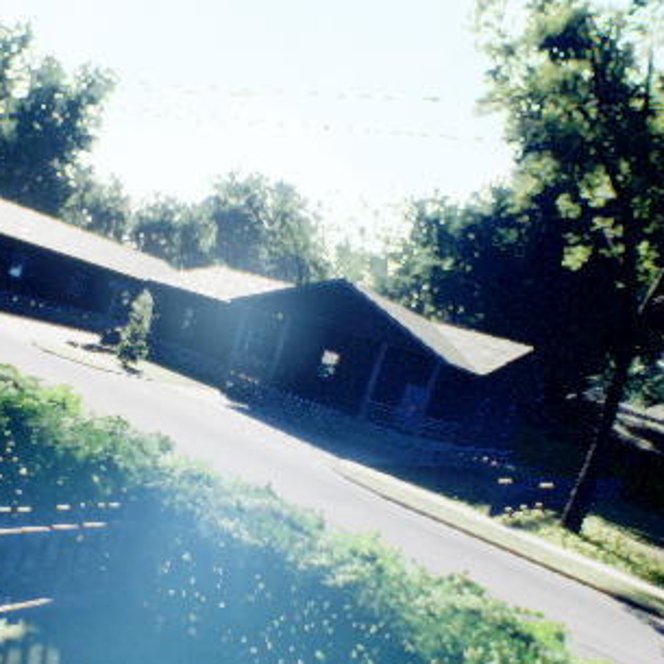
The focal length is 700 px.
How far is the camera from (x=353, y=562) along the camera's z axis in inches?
245

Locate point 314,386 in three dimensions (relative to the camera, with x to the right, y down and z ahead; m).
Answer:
(-1.14, 3.03, 37.10)

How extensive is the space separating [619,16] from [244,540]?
69.0ft

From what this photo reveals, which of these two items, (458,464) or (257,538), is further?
(458,464)

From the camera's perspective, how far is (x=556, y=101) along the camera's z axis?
26.0 meters

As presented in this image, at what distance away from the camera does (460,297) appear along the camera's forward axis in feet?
189

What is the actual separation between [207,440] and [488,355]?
19009mm

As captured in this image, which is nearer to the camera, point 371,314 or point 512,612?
point 512,612

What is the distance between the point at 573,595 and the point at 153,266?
155ft

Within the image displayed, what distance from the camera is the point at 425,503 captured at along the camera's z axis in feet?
67.9

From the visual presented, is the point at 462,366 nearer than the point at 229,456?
No

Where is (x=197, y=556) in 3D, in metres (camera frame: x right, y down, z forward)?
(-1.44, 2.38, 7.03)

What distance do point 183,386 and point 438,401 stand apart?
39.6ft

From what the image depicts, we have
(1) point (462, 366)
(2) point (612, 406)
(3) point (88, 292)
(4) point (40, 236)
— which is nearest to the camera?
(2) point (612, 406)

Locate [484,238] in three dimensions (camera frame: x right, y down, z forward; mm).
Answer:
(10285, -6295, 52281)

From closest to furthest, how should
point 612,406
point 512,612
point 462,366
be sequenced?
point 512,612
point 612,406
point 462,366

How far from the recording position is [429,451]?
102ft

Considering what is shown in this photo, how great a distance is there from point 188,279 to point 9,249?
1153 cm

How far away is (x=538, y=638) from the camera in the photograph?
233 inches

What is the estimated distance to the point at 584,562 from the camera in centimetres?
1976

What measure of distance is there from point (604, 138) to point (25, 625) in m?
20.9

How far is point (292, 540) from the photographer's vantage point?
6.52 meters

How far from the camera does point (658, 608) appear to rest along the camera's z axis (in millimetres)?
16983
